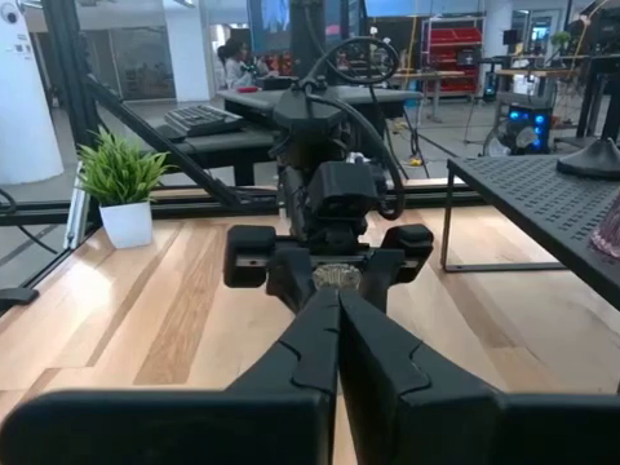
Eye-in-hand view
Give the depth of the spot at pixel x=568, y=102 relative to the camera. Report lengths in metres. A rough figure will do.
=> 3.68 m
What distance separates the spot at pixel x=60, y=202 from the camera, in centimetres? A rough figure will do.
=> 73 cm
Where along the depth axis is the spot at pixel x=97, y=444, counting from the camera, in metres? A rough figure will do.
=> 0.03 m
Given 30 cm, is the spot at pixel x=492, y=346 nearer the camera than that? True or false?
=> false
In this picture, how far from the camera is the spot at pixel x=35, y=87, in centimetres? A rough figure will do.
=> 321 cm
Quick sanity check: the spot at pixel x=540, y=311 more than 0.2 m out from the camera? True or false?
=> true
